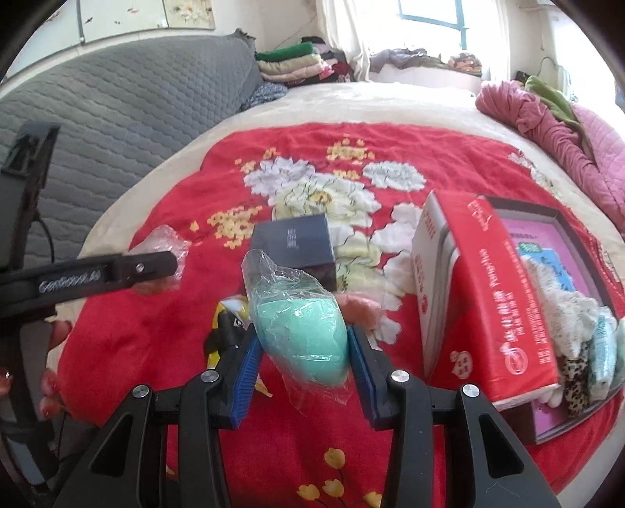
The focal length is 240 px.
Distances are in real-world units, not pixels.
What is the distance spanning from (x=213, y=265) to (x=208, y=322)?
0.08 m

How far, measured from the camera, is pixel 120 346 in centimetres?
21.4

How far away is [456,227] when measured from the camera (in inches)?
6.01

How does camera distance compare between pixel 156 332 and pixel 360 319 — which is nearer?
pixel 360 319

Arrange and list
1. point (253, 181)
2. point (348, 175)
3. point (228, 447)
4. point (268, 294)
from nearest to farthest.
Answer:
point (268, 294)
point (228, 447)
point (348, 175)
point (253, 181)

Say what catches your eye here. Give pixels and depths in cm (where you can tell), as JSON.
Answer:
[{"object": "open dark tray", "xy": [554, 219]}, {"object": "clear wrapper", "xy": [301, 331]}, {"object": "pale blue packet", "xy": [604, 352]}, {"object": "red-and-white carton", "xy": [481, 297], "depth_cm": 11.5}]

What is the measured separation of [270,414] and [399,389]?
0.13 meters

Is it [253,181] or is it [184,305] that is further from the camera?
[253,181]

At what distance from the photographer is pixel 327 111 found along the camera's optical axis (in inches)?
28.53

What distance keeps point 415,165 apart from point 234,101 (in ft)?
3.75

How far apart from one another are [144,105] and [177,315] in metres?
0.79

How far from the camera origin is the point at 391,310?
0.692 ft

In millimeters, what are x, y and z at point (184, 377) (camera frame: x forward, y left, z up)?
(190, 117, -104)

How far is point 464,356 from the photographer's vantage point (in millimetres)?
108

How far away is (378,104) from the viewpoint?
76.6 centimetres

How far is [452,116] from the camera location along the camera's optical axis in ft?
2.15

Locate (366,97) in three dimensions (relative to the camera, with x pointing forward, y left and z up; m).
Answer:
(0.896, -0.272, 0.788)

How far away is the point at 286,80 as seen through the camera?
1384mm
